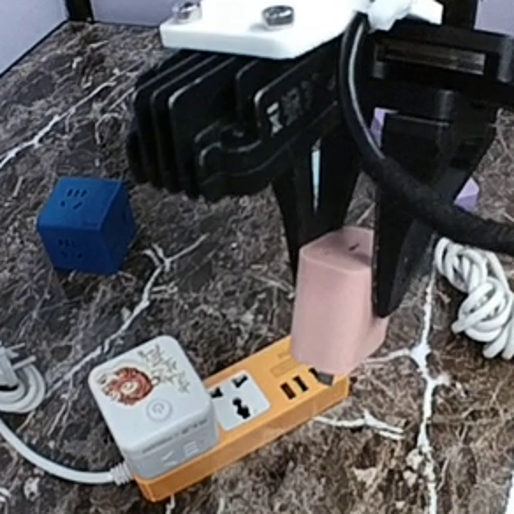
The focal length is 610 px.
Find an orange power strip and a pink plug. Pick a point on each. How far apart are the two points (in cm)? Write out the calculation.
Orange power strip: at (263, 400), depth ~ 37.8 cm
Pink plug: at (333, 305), depth ~ 20.4 cm
Difference across the image ~ 7.6 cm
Depth difference = 37.8 - 20.4 = 17.4 cm
Straight-line distance = sqrt(difference across the image**2 + depth difference**2) = sqrt(7.6**2 + 17.4**2) = 19.0 cm
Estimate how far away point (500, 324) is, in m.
0.396
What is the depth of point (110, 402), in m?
0.317
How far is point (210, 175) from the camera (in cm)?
11.9
